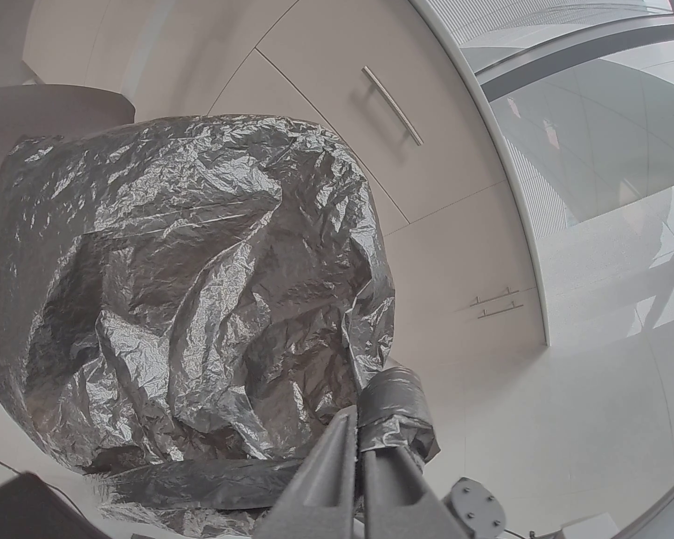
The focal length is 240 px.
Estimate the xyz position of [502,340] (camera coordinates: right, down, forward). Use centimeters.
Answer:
(64.5, 26.9, 78.9)

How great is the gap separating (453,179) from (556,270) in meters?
0.90

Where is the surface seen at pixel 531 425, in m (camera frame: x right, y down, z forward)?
(0.686, 0.546, 0.587)

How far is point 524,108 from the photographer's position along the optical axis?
61.1cm

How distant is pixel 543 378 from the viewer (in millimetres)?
658

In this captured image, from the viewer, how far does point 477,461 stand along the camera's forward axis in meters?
0.64

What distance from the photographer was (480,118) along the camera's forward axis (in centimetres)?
32.6

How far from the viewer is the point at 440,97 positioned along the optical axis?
32.2 centimetres

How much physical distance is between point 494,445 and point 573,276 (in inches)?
31.11

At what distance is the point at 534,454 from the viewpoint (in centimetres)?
51.3

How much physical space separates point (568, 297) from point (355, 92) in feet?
3.60

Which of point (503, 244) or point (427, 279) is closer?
point (503, 244)

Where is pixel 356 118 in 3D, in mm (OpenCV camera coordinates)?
(30, -265, 385)

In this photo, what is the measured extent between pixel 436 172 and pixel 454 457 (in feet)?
3.27

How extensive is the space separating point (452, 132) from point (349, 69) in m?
0.20

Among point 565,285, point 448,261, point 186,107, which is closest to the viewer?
point 186,107

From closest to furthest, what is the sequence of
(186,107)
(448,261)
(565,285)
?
(186,107)
(448,261)
(565,285)

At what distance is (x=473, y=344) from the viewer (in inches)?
33.55

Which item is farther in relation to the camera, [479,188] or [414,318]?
[414,318]

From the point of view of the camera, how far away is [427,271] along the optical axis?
62.6 centimetres

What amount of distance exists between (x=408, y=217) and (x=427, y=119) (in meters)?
0.21

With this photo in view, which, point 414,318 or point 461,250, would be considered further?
point 414,318

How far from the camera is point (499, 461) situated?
0.58 m
